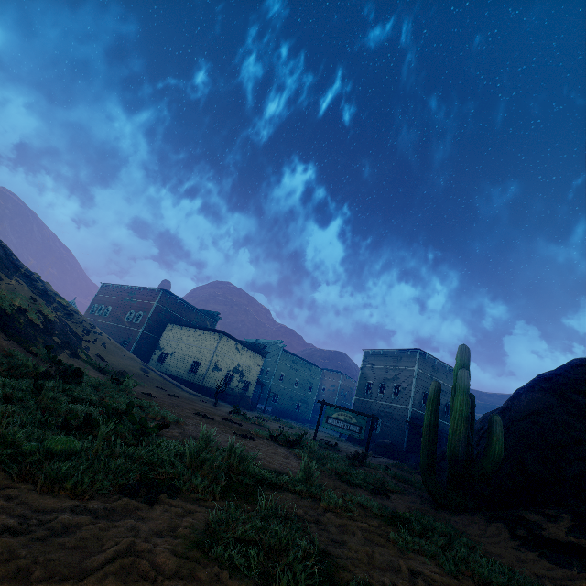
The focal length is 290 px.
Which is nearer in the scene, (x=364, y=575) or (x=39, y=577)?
(x=39, y=577)

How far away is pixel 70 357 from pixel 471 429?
1678 centimetres

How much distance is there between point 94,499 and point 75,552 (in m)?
0.78

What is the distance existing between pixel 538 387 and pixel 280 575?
1100cm

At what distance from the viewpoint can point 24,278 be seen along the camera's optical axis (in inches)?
774

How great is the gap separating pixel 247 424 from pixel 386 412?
72.8 ft

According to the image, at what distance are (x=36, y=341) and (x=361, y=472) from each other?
42.9 feet

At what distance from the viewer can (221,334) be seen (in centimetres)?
3478

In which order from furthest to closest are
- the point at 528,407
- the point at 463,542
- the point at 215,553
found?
the point at 528,407
the point at 463,542
the point at 215,553

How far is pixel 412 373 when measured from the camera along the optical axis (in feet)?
101

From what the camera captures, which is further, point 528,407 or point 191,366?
point 191,366

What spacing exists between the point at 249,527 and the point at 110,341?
2534cm

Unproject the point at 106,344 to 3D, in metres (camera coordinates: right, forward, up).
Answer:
(-13.89, 21.84, -3.86)

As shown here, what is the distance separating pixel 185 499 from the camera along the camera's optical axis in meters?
2.99

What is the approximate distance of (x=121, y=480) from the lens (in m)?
2.72

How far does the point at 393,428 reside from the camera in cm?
2983

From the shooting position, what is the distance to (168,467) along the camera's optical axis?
10.7ft

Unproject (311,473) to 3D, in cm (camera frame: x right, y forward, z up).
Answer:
(33, 511, -315)

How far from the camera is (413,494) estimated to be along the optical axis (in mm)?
7707

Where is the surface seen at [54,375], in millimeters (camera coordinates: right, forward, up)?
(-5489, 6742, -1907)

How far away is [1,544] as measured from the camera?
1.58 metres

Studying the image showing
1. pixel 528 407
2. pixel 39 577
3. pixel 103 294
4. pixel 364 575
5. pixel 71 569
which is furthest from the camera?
pixel 103 294

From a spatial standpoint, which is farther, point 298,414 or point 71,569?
point 298,414
